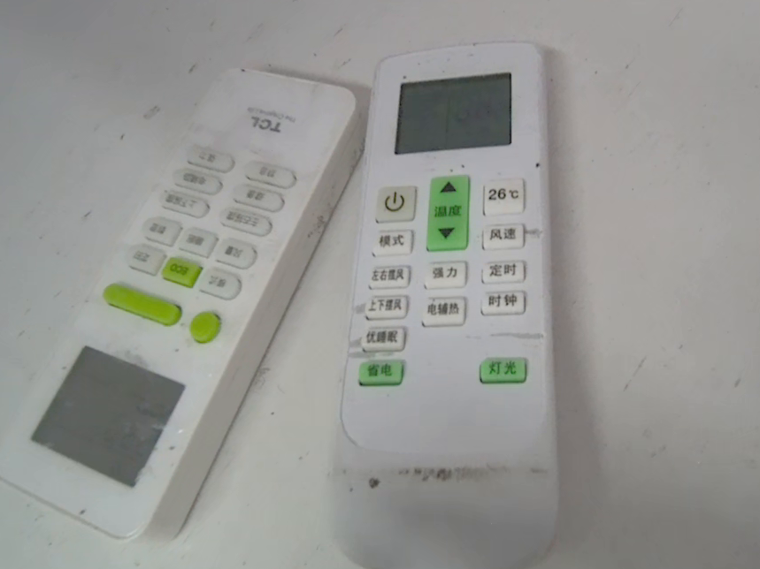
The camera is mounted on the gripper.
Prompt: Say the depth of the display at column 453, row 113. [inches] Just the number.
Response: 7.3

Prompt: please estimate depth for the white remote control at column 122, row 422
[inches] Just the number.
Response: 6.3

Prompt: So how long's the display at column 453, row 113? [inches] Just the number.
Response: 1.4

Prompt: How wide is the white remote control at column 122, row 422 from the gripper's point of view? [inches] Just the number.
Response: 2.2

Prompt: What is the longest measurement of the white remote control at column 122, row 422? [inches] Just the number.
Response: 5.5

